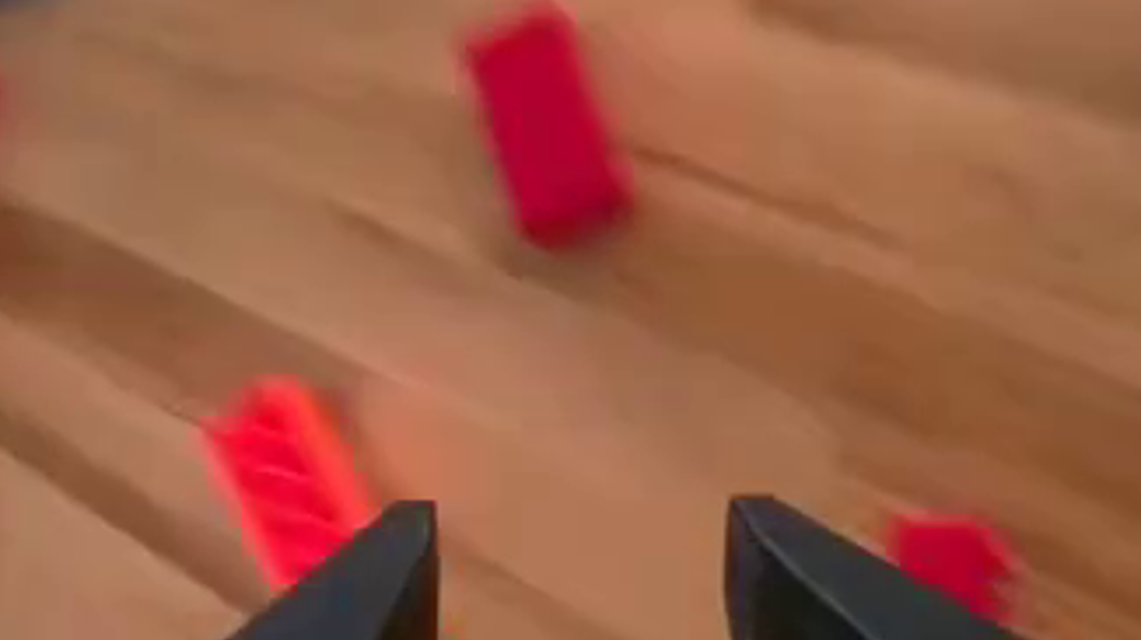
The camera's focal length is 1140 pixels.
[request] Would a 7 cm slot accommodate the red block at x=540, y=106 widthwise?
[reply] yes
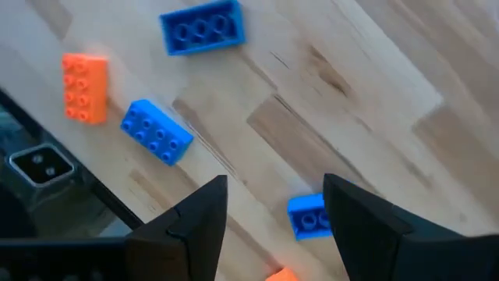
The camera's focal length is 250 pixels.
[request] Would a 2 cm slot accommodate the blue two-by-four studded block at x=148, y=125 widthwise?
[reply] no
